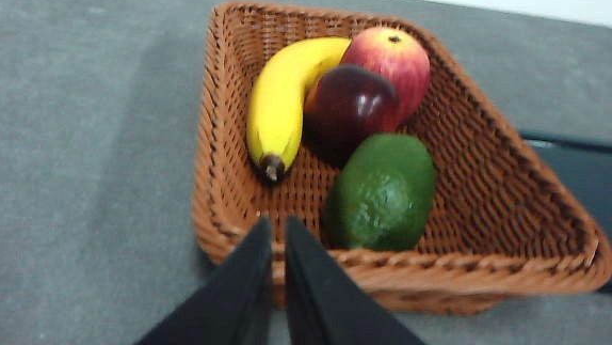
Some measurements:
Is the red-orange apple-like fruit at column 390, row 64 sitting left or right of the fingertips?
Right.
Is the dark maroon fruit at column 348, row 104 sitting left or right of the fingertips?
Right.
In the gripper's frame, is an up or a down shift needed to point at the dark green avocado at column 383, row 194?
Down.
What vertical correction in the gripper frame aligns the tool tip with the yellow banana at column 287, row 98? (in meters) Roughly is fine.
Down: 0.03 m.
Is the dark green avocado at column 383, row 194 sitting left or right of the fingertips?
Right.
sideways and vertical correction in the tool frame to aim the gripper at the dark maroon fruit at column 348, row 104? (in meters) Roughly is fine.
Right: 0.04 m, down: 0.03 m.
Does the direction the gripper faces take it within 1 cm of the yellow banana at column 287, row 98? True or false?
False.
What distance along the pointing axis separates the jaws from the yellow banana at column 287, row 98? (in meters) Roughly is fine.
Around 0.20 m.
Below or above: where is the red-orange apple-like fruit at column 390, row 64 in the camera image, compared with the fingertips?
Above.
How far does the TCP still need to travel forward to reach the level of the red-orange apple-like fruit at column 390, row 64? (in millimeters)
Around 229 mm.
